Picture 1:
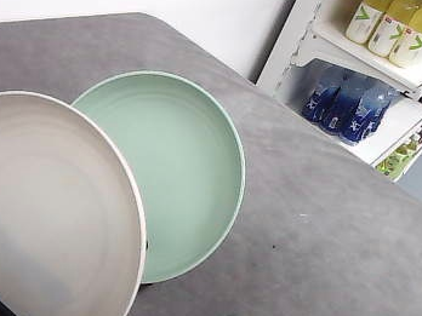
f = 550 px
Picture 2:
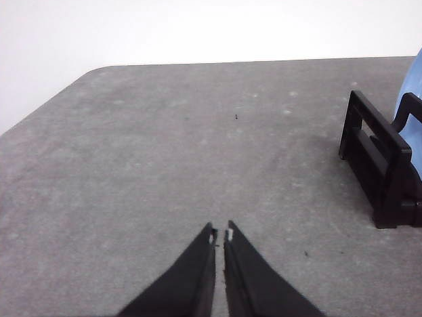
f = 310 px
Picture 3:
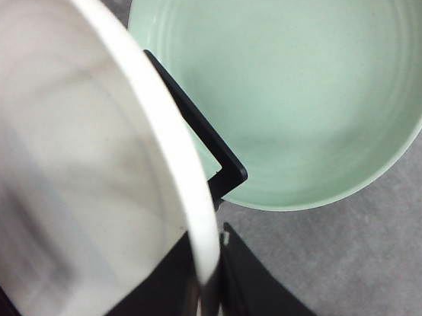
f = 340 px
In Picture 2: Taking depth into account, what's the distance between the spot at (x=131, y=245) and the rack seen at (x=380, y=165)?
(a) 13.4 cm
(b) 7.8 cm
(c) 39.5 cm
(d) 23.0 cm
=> (d)
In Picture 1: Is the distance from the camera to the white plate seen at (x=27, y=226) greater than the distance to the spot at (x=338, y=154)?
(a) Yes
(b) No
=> (b)
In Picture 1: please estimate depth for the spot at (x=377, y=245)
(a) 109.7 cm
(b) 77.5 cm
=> (b)
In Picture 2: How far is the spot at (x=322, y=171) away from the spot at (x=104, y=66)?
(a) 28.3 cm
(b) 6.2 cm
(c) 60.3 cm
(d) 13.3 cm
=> (c)
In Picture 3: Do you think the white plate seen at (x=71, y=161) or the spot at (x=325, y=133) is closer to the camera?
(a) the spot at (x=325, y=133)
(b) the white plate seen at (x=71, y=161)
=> (b)
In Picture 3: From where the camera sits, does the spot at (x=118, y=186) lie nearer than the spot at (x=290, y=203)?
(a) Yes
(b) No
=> (a)
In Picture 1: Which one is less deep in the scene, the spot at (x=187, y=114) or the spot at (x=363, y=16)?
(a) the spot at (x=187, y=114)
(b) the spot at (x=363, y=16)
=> (a)
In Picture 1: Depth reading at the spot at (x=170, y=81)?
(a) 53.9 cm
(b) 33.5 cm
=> (a)
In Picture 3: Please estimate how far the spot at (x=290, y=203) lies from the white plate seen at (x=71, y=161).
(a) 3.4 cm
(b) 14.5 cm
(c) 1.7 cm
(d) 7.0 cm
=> (b)
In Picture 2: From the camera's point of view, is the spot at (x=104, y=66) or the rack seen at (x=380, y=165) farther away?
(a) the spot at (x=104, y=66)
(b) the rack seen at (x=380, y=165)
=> (a)
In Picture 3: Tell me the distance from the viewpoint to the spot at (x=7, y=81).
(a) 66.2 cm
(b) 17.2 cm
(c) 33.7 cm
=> (b)
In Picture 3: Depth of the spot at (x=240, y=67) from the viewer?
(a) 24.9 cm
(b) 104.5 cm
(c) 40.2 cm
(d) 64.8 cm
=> (a)
